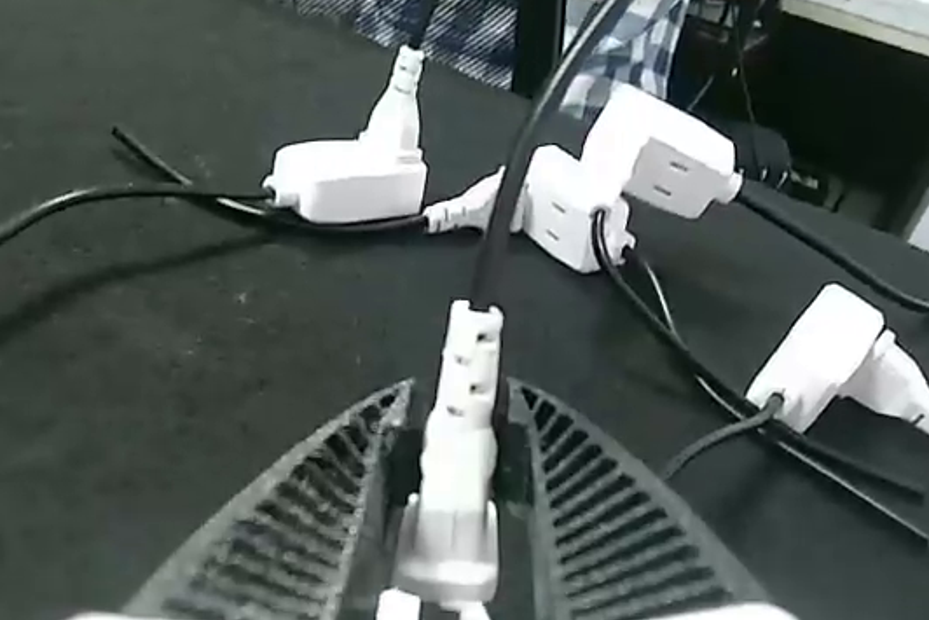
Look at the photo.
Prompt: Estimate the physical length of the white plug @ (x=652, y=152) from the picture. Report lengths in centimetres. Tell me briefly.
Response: 5.5 centimeters end to end.

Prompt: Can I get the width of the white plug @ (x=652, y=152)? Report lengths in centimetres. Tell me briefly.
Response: Looks like 3.4 centimeters.

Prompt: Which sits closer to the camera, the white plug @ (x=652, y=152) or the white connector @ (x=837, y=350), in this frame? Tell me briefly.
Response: Closer: the white connector

